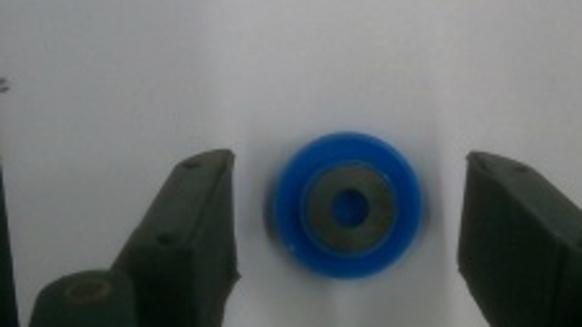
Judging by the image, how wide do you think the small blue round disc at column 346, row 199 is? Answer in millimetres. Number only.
30
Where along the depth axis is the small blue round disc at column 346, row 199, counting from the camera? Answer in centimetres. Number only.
11.6
